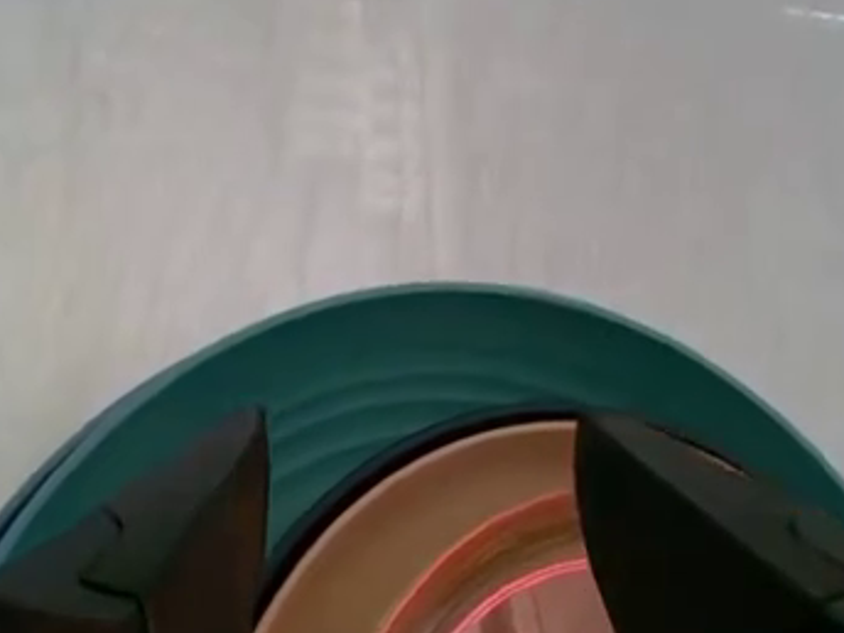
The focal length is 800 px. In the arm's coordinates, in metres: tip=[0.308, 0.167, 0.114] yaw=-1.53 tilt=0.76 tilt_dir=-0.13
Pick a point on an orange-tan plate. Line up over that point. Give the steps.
Orange-tan plate: at (388, 570)
Spot straight below the gripper: (338, 538)
Error right in the picture ≈ 0.013 m
Error up in the picture ≈ -0.007 m
Picture right, in the arm's axes = (cos(yaw), sin(yaw)) = (cos(-1.53), sin(-1.53)) = (0.041, -0.999)
Picture up, in the arm's axes = (-sin(yaw), cos(yaw)) = (0.999, 0.041)
Move = error right × picture right + error up × picture up = 0.013 × (0.041, -0.999) + (-0.007) × (0.999, 0.041) = (-0.006, -0.013) m
New position = tip + move = (0.308, 0.167) + (-0.006, -0.013) = (0.302, 0.154) m
Distance to move = √((-0.006)² + (-0.013)²) = 0.014 m
Lined up to begin with (within 0.02 m)? 0.014 < 0.02, so yes
